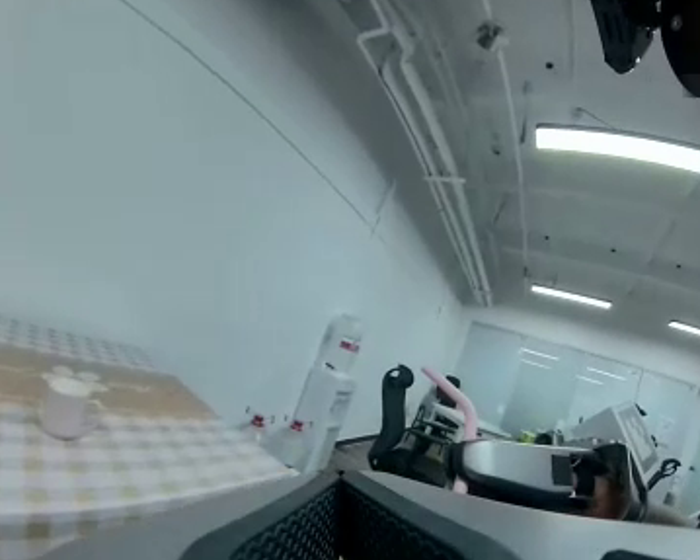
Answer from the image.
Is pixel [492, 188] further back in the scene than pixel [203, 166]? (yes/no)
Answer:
Yes.
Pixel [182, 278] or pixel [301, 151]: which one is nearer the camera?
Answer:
pixel [182, 278]
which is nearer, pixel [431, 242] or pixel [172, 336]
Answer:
pixel [172, 336]
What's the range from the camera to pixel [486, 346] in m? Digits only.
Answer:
4.14
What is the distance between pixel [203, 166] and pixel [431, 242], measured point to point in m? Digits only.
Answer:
2.42
